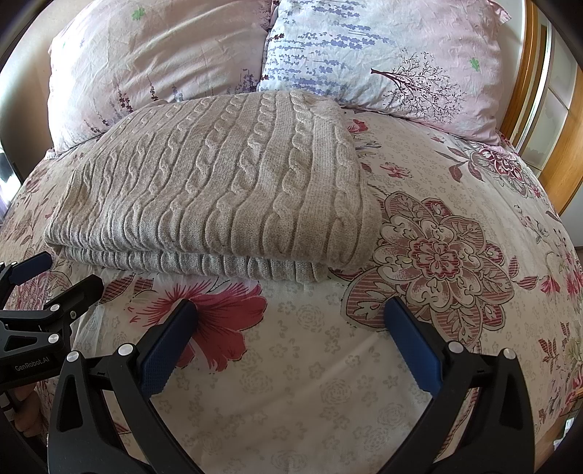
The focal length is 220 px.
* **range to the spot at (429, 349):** 63 millimetres
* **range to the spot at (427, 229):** 143 millimetres
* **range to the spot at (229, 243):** 98 millimetres
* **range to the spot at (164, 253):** 111 millimetres
